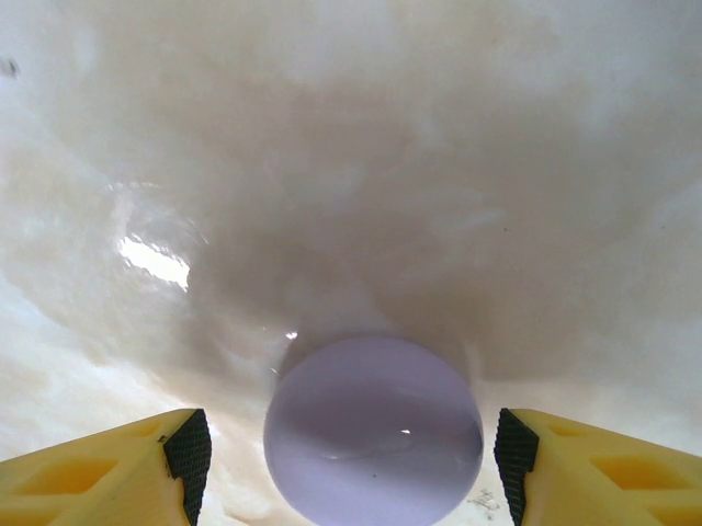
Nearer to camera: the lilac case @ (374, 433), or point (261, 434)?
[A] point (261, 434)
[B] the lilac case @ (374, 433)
[B] the lilac case @ (374, 433)
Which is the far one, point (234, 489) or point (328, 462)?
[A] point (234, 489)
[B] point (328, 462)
[A] point (234, 489)
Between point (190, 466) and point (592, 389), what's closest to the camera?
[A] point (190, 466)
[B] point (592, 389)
[A] point (190, 466)
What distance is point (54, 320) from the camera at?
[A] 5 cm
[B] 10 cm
[B] 10 cm
